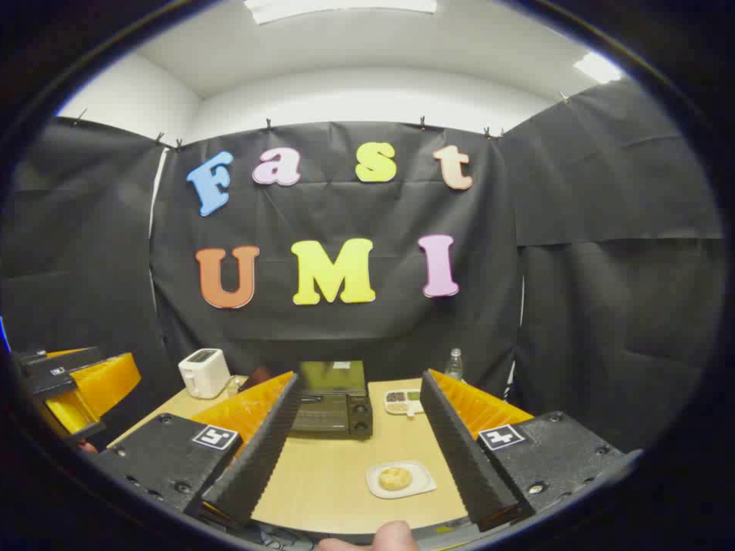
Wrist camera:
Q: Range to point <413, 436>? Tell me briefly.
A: Point <413, 436> lies at roughly 551 mm from the camera.
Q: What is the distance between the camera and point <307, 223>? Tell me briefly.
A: The distance from the camera to point <307, 223> is 1077 mm.
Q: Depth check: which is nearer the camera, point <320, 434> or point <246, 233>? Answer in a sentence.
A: Between point <320, 434> and point <246, 233>, the lens is nearest to point <320, 434>.
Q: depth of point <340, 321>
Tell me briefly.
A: Looking through the camera, point <340, 321> is about 1048 mm away.
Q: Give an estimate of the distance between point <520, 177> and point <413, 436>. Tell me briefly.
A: Straight-line distance, point <520, 177> to point <413, 436>: 1469 mm.
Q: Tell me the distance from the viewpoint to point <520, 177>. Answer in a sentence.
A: As far as I can tell, point <520, 177> is 1088 mm from the camera.
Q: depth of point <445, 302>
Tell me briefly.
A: Point <445, 302> appears at a camera distance of 1087 mm.
